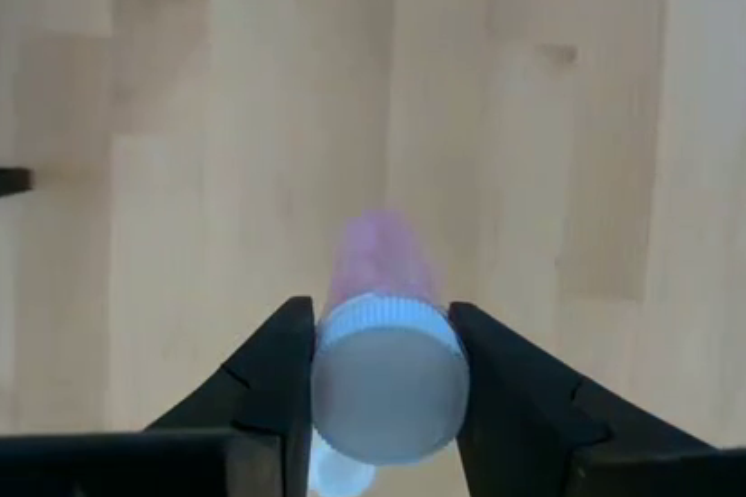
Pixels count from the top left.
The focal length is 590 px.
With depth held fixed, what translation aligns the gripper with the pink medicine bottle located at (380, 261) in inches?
left: 0.1, then up: 0.5
